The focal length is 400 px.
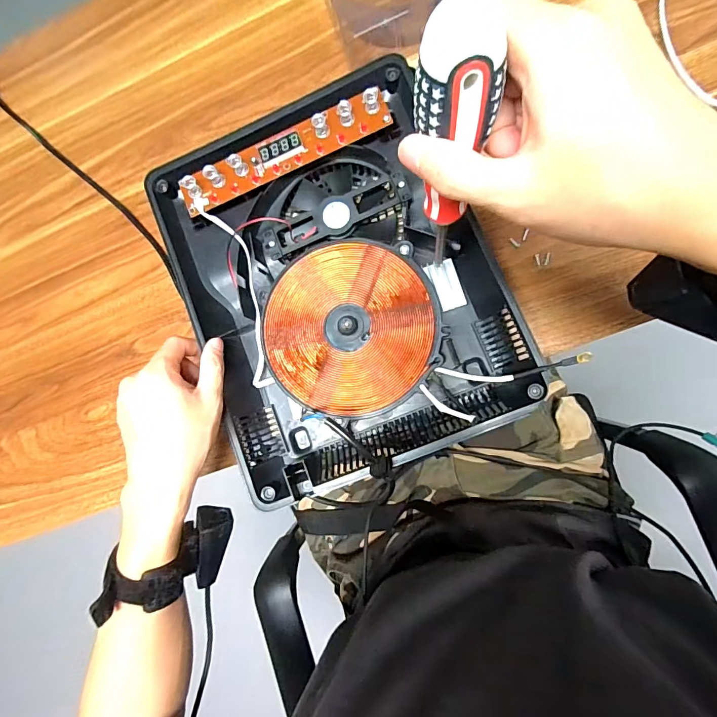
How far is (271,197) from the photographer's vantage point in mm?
389

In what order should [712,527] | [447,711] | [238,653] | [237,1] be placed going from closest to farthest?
[447,711]
[712,527]
[237,1]
[238,653]

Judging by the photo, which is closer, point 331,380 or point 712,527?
point 331,380

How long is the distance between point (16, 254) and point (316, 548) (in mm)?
539

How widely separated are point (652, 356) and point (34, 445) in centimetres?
98.5

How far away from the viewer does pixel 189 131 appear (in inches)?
18.02

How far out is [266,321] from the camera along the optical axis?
36.1cm

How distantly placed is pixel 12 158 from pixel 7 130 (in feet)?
0.131

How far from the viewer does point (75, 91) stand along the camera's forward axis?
1.615ft

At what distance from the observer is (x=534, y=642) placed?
27.0cm

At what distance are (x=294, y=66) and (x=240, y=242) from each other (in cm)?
23.6

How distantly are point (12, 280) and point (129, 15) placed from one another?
0.352 metres

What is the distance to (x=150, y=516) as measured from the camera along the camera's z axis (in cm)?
30.5

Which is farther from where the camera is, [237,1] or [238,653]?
[238,653]

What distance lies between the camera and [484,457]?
53.2 centimetres

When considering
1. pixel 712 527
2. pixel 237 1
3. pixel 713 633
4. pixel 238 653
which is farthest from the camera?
pixel 238 653

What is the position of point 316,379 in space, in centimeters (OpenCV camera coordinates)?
(-3.7, 1.8, 35.1)

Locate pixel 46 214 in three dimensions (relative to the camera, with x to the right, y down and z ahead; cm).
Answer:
(-37.8, -17.5, 48.2)

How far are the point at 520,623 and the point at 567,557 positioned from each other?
93mm

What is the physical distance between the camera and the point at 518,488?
51.2 cm

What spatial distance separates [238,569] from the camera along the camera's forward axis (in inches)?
21.57

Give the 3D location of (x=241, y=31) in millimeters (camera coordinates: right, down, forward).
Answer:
(-134, -375, 456)

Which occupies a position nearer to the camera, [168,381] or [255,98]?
[168,381]
